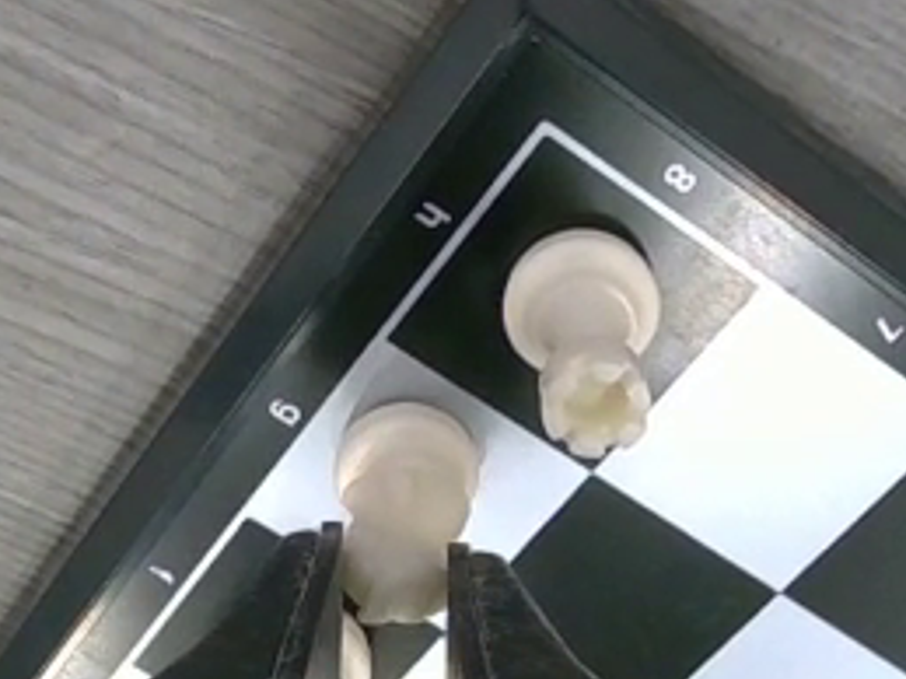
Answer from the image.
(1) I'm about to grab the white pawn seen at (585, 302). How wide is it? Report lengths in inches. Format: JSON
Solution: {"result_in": 0.6}
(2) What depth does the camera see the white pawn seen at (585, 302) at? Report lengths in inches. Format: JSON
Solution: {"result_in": 5.9}
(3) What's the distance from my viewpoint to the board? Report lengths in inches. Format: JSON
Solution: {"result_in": 6.9}
